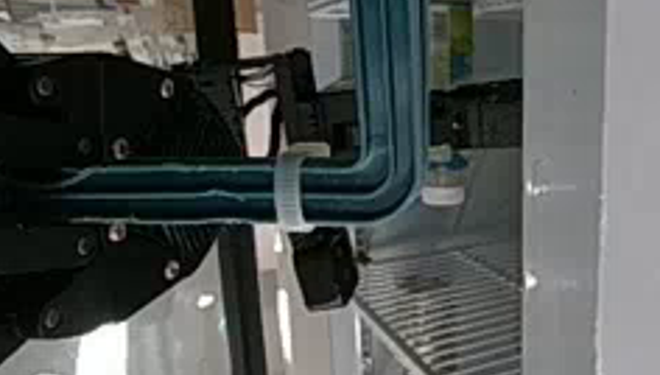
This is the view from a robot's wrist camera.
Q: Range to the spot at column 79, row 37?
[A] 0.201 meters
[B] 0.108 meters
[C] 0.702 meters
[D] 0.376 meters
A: C
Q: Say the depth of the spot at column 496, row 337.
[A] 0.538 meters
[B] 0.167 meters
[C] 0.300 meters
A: A
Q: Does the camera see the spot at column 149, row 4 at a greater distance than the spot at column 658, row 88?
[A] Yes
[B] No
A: A
